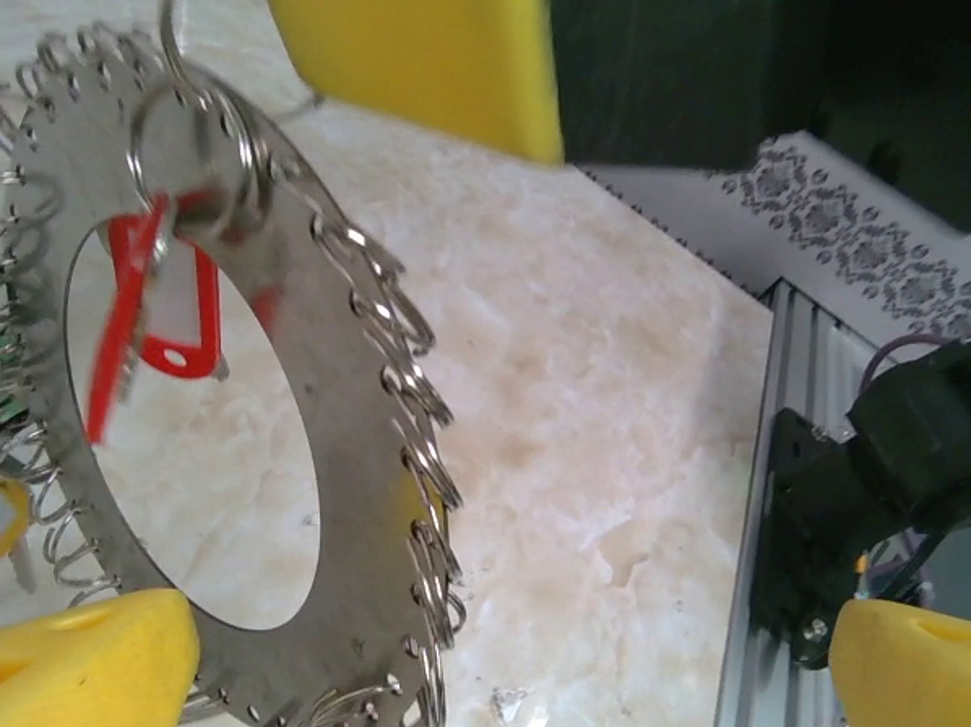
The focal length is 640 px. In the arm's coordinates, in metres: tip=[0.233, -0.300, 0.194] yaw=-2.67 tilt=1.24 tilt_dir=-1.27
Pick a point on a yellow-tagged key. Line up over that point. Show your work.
Yellow-tagged key: pixel (26, 576)
Going straight down, the gripper lands: below the image
Offset right in the image ≈ -0.102 m
Offset up in the image ≈ 0.064 m
Image right, in the arm's axes = (cos(yaw), sin(yaw)) = (cos(-2.67), sin(-2.67)) = (-0.891, -0.454)
Image up, in the arm's axes = (-sin(yaw), cos(yaw)) = (0.454, -0.891)
Move = offset right × image right + offset up × image up = -0.102 × (-0.891, -0.454) + 0.064 × (0.454, -0.891) = (0.120, -0.011) m
New position = tip + move = (0.233, -0.300) + (0.120, -0.011) = (0.353, -0.311) m
Distance to move = √(0.120² + (-0.011)²) = 0.121 m
Lined up before moving (within 0.02 m)? 0.121 ≥ 0.02, so no
